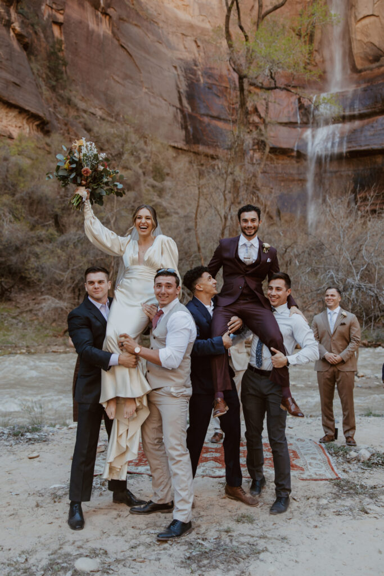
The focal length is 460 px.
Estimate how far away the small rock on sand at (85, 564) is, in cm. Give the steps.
Endpoints: (74, 564), (99, 564)
Actual span ≈ 17.8 cm
Apparent span = 99 - 74 = 25 px
Distance from the camera = focal length × actual span / apparent span = 460 × 17.8 / 25 = 327.5 cm
